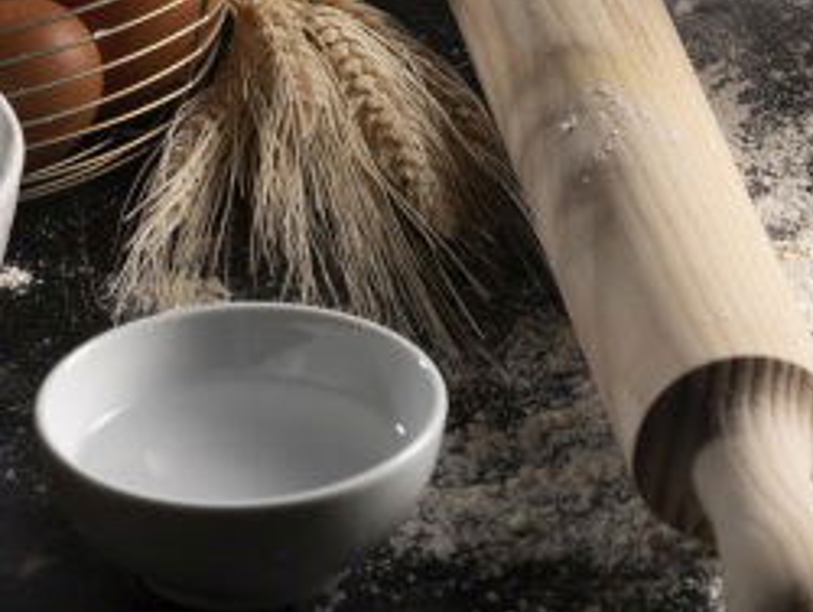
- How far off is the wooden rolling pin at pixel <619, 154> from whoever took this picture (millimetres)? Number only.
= 1239
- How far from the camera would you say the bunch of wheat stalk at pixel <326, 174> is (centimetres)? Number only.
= 130.6
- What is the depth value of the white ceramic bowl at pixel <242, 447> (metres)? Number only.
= 1.194
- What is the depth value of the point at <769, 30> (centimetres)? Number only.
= 142.0
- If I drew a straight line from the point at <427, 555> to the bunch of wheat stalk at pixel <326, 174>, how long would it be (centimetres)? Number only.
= 14.7
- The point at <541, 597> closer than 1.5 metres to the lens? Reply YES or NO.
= YES
